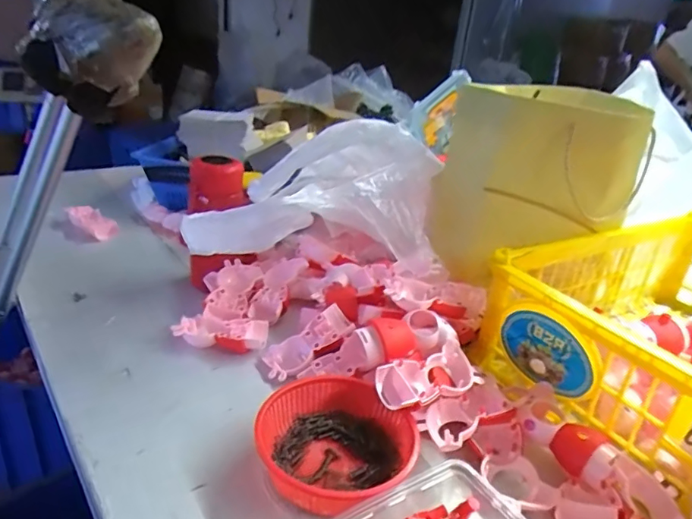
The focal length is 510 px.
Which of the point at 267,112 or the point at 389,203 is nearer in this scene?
the point at 389,203

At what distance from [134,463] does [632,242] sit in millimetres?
658

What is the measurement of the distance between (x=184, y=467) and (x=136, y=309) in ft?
0.90

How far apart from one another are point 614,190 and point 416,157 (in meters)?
0.25

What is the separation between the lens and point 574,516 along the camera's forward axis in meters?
0.41

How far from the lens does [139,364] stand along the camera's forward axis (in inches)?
22.02

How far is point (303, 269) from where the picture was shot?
0.71 metres

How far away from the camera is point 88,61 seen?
455 millimetres

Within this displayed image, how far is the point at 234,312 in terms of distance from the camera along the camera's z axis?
635 mm

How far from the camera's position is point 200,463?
444mm

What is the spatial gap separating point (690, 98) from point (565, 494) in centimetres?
240.1

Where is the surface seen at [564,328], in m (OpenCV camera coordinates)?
(0.212, 0.067, 0.497)

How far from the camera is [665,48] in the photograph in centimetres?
213.2

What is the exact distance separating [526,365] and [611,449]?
0.389 feet

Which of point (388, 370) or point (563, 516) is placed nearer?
point (563, 516)

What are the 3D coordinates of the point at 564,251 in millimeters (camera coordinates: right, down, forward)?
(266, -10, 624)

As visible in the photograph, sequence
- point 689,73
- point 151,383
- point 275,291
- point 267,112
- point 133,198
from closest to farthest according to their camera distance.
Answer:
point 151,383, point 275,291, point 133,198, point 267,112, point 689,73

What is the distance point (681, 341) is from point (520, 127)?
0.30 m

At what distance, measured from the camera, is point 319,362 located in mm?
540

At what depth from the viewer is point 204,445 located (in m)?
0.46

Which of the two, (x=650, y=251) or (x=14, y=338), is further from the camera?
(x=14, y=338)

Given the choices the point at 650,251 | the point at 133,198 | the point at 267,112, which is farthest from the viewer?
the point at 267,112

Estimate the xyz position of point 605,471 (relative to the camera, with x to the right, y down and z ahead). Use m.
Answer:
(0.221, 0.180, 0.435)
